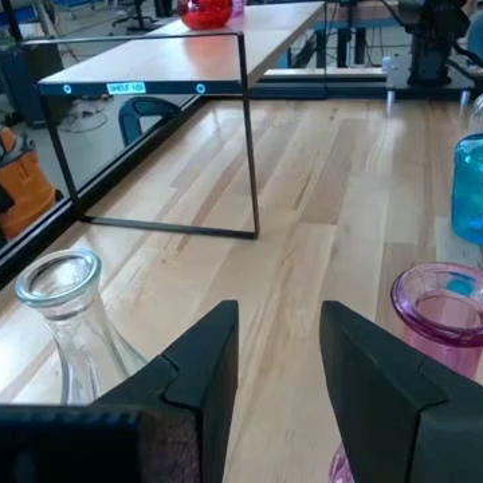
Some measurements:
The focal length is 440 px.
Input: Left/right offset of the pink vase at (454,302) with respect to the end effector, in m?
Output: About 0.053 meters right.
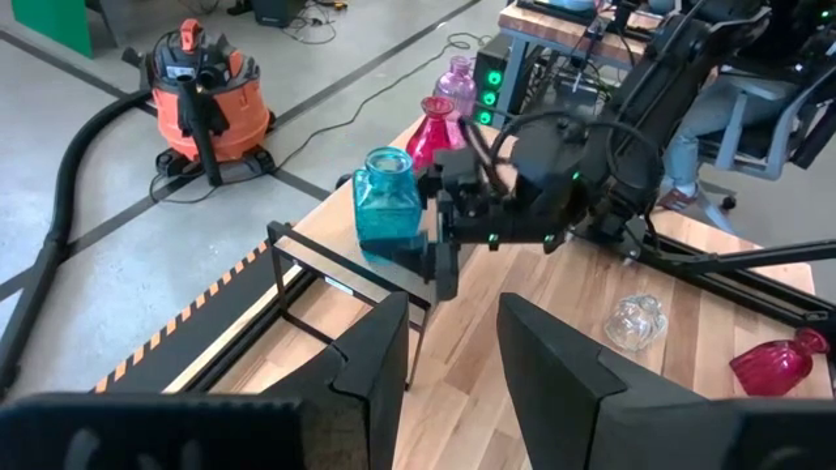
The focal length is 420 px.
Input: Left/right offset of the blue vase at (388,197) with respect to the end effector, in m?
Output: About 0.043 meters left.
